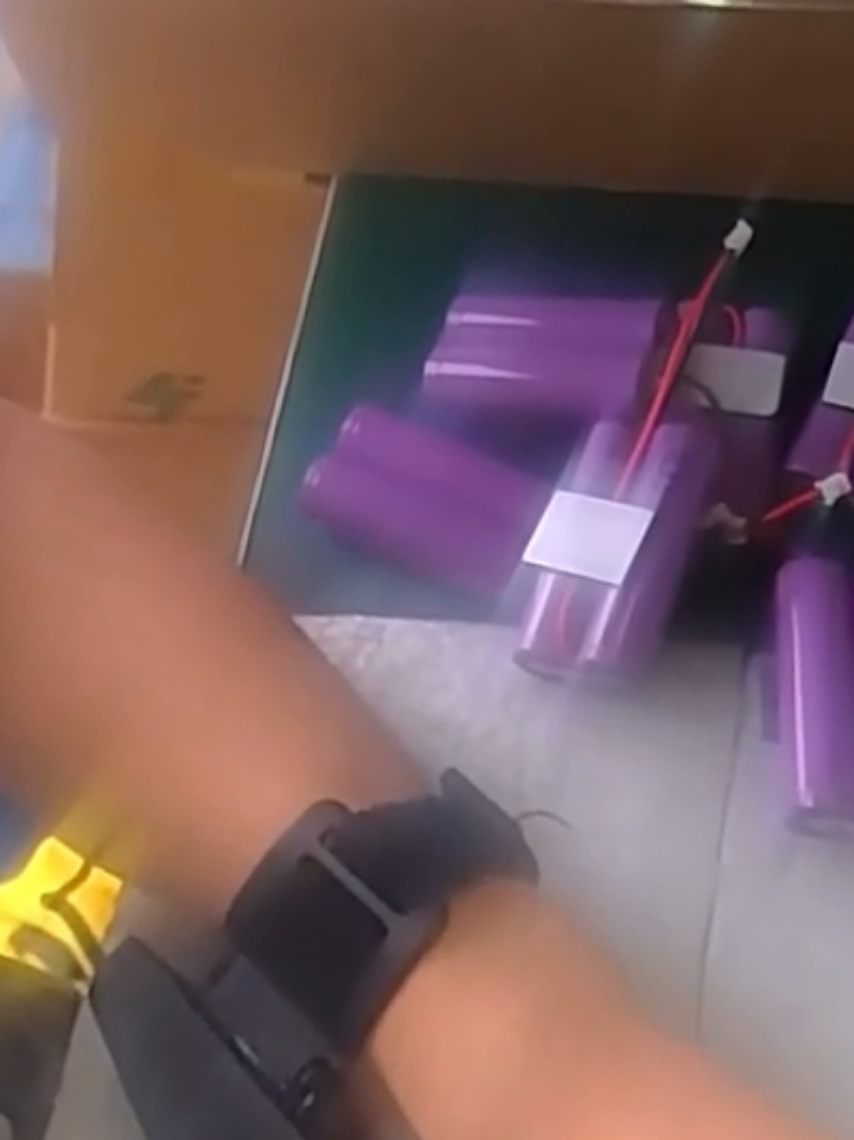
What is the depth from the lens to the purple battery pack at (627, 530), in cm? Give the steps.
Edges: (685, 411), (592, 683)
True size across the view: about 7.1 cm
Size in pixels = sqrt((685 - 592)^2 + (683 - 411)^2) = 287 px
Focal length: about 1310 px
Depth = focal length * true size / size in pixels = 1310 * 7.1 / 287 = 32.4 cm
